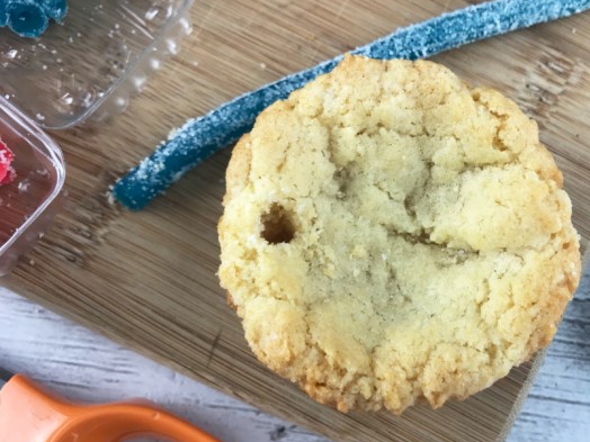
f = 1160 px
Is the breadth of the baked cookie seen at [394, 235] smaller than 3.6 centimetres? True or false?
false
I'd like the distance from the camera to the baked cookie seen at [394, 235]. Round it. Reply in plain English.
About 23 centimetres.
